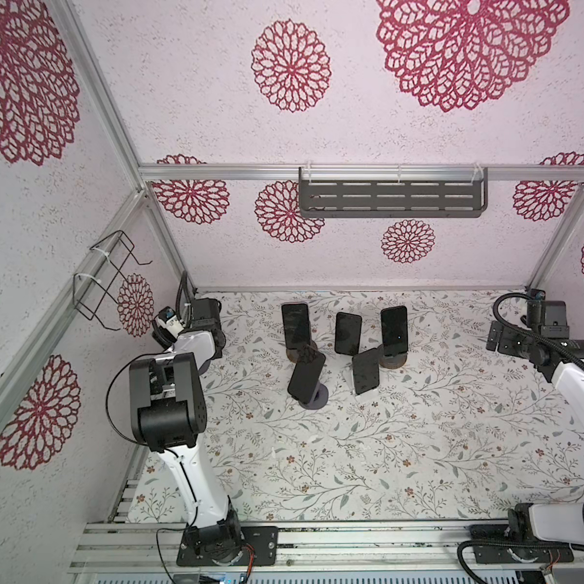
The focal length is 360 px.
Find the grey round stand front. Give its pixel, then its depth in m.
(320, 396), 0.984 m
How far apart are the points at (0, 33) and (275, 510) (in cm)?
99.5
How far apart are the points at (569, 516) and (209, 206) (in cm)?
108.4
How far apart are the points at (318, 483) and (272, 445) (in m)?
0.148
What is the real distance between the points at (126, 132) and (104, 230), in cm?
25.0
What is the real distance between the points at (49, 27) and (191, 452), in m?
0.838
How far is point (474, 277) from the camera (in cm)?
126.4
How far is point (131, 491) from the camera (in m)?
0.839
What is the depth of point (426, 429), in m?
0.924
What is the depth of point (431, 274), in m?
1.256
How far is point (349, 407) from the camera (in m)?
0.966
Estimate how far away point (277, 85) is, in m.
0.811
